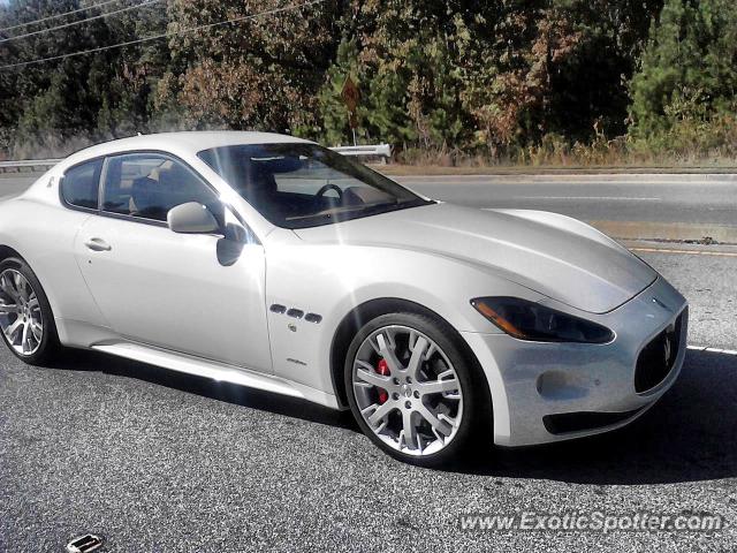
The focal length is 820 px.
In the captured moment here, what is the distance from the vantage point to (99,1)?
194 ft

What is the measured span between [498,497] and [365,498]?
553 millimetres

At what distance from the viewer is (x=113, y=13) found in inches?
1912

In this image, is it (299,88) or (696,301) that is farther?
(299,88)

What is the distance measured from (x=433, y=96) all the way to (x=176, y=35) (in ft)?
41.7

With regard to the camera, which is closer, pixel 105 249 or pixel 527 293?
pixel 527 293

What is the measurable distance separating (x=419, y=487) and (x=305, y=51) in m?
30.4

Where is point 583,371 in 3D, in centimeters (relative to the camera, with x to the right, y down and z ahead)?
(89, 39, 339)

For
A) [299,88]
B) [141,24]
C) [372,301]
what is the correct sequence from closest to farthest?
1. [372,301]
2. [299,88]
3. [141,24]

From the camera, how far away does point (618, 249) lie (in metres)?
4.50

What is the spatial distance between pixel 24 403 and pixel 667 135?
21.3 m

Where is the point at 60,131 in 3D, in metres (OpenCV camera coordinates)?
(-16.51, -7.74, 44.03)

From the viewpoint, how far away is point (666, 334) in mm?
3777

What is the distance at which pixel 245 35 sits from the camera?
104ft

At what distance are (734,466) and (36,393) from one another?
3.90 m

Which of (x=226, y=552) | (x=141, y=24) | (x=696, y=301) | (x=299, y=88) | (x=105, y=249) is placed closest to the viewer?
(x=226, y=552)

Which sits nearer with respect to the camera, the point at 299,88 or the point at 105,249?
the point at 105,249

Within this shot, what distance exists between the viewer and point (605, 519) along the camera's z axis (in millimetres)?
3195

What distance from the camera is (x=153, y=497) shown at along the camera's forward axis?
356cm

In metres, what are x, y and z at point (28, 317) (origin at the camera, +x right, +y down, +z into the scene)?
(-2.26, 0.27, 5.45)

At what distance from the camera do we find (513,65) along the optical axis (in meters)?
26.8

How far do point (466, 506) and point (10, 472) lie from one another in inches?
85.4

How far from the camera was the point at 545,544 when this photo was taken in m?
3.04
